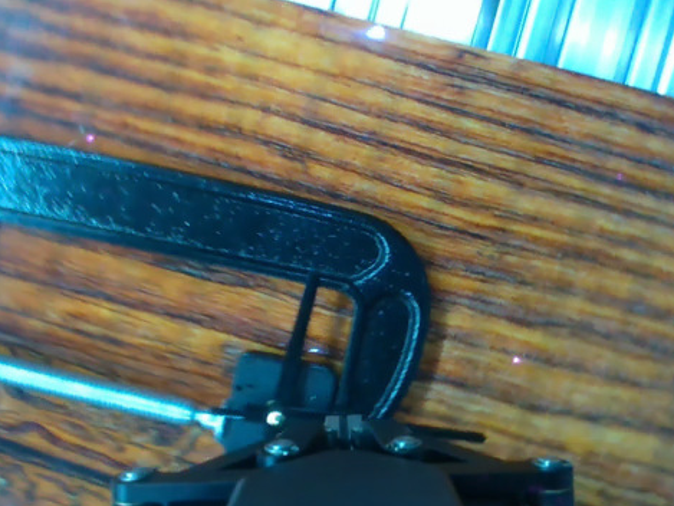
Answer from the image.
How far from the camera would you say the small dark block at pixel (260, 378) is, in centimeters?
approx. 33.3 centimeters
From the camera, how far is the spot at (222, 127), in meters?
approx. 0.343 meters
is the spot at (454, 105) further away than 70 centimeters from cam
no
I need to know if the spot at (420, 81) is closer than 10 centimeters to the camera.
no
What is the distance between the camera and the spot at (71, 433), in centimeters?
approx. 36.1 centimeters
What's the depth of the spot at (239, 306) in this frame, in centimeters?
approx. 35.1 centimeters
